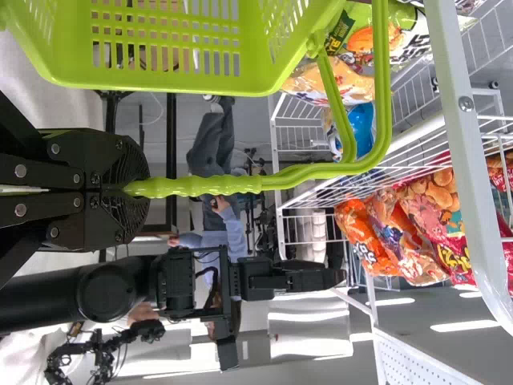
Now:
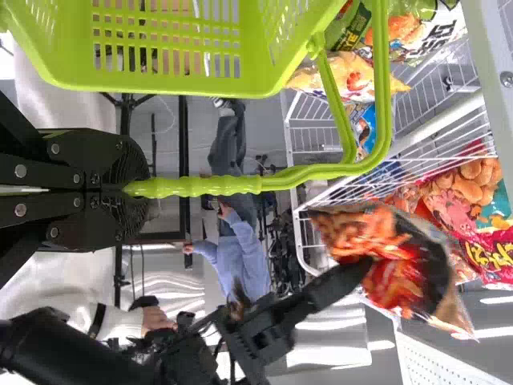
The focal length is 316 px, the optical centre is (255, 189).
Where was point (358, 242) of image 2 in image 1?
moved
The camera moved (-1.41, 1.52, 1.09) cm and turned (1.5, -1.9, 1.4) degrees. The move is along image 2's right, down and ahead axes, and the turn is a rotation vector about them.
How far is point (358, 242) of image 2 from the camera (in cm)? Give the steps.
In image 1: it moved, so can't triangulate
Depth by eye ≈ 31.9 cm
